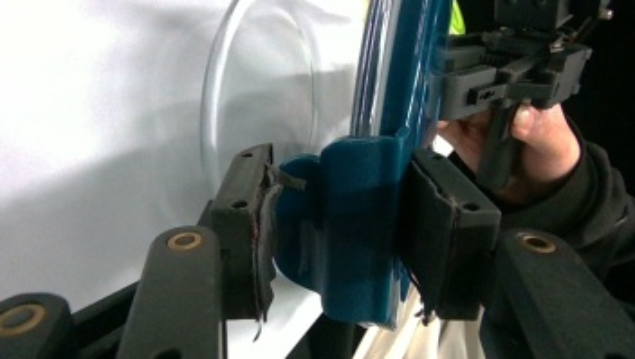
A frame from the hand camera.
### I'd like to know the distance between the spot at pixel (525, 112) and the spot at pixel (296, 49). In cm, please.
14.8

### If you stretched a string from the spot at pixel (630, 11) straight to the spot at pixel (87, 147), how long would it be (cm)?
126.8

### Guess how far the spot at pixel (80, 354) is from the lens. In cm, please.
5.9

